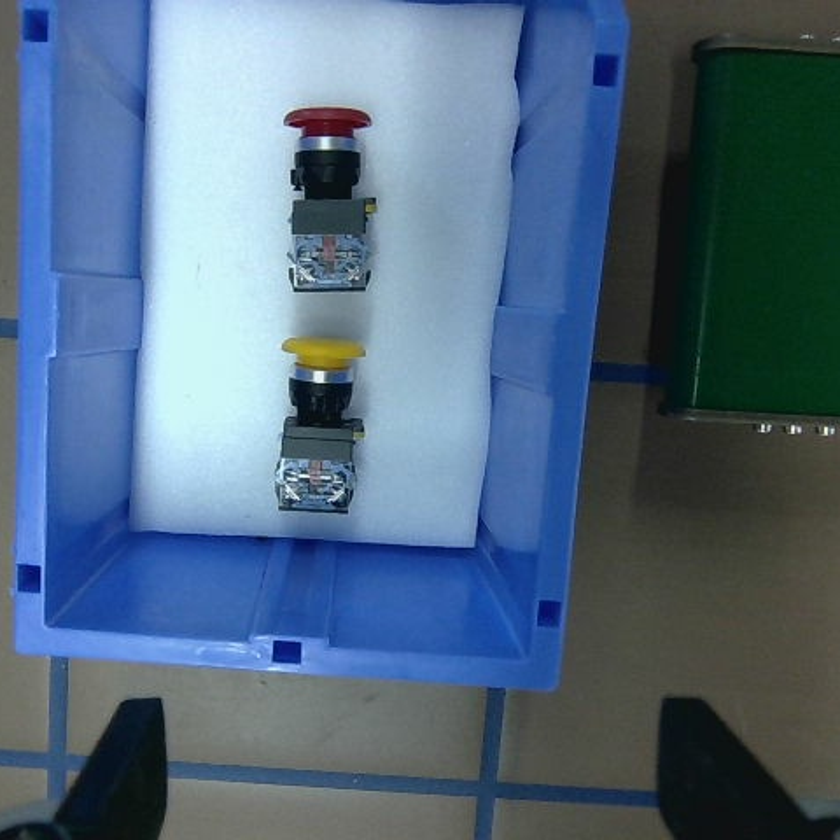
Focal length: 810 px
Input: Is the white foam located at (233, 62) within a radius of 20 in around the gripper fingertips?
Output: Yes
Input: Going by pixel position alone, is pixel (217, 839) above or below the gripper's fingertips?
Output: Below
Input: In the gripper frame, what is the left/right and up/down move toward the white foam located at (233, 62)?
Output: 2.8 in left and 7.8 in up
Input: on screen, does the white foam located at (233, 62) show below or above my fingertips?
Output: Above
